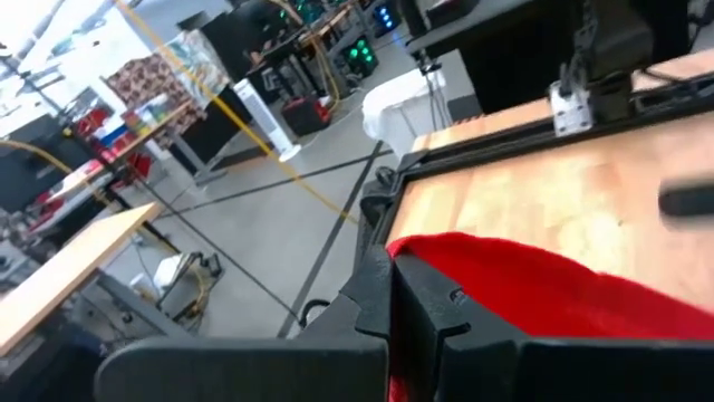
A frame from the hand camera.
1. How much farther than the spot at pixel <498, 86> is the spot at pixel <66, 145> from the camera? Answer in m.
Something like 1.09 m.
2. How much farther than the spot at pixel <105, 225> is the spot at pixel <316, 87> from the camera? Answer in m.
Something like 3.17 m.
3. How much farther than the spot at pixel <656, 212> is the spot at pixel <64, 70> from the camera? Answer in m.
Something like 3.80 m.
4. Find the distance between the spot at pixel <105, 225> and the spot at pixel <316, 87>. Answer in m.
Straight line: 3.71 m.
5. Could you estimate how far the spot at pixel <423, 313> is from the camera? Answer in m.
0.07 m.
